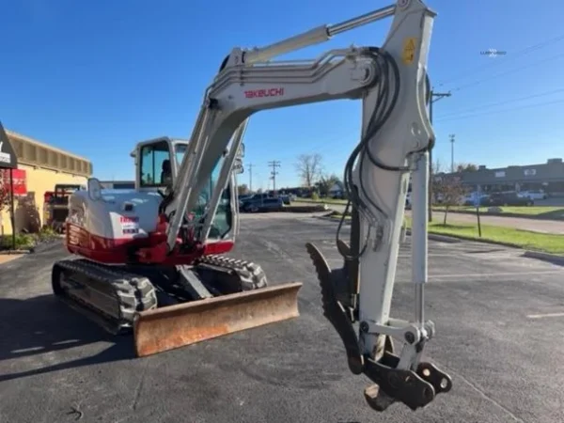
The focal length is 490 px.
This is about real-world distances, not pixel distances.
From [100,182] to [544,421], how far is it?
6.53m

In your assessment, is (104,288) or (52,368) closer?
(52,368)

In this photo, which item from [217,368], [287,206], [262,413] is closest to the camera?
[262,413]

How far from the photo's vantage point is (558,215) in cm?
3484

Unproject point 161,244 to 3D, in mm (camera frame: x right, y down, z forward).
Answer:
(-1738, 480, 7039)

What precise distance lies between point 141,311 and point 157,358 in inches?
28.8

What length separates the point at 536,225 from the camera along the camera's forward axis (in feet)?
91.4

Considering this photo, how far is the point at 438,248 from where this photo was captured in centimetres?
1748

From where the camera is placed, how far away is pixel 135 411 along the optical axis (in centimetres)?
436

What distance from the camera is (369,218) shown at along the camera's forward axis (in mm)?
4043

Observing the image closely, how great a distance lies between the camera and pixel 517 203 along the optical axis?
5503 cm

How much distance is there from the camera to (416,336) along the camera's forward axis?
3639 millimetres

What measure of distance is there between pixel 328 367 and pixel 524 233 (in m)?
19.7

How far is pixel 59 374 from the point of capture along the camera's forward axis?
523 centimetres

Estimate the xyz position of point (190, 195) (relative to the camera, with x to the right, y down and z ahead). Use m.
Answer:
(-1.26, -0.21, 6.71)

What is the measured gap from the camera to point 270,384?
4.93 meters

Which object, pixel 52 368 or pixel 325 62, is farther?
pixel 52 368

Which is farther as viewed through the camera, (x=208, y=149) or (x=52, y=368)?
(x=208, y=149)

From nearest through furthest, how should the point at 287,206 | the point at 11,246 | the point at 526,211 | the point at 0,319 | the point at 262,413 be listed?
the point at 262,413
the point at 0,319
the point at 11,246
the point at 526,211
the point at 287,206

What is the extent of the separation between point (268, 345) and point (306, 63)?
11.3ft

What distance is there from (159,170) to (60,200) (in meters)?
16.5

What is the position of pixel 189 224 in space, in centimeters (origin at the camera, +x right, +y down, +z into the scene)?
(-135, 19, 714)

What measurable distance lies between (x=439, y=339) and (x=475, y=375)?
126 centimetres
